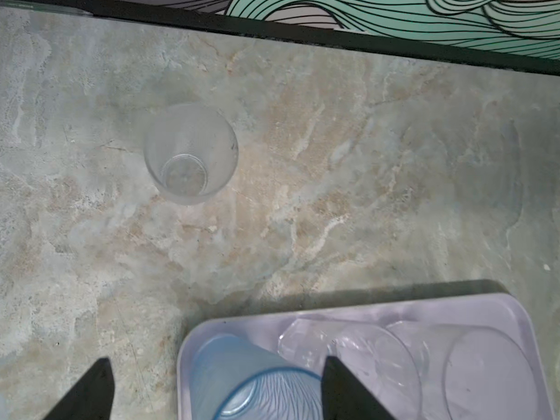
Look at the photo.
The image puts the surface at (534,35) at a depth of 20.0 inches.
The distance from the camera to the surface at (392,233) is 14.9 inches.
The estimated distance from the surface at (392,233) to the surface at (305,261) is 4.3 inches.
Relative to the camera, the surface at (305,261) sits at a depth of 13.1 inches.
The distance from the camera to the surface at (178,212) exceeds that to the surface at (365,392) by 8.2 inches.
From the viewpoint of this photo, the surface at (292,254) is 13.0 inches away.
